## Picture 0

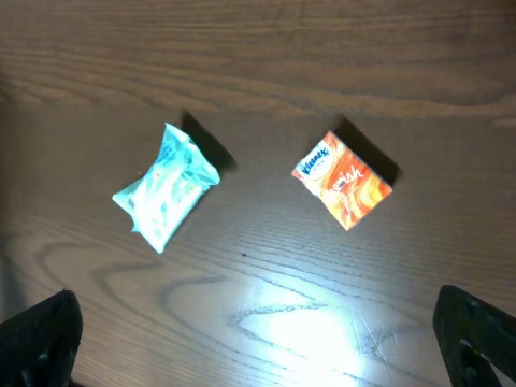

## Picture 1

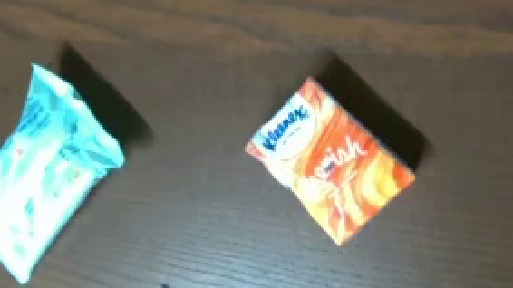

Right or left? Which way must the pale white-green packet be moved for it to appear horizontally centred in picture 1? right
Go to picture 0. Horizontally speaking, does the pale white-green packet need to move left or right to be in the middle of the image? right
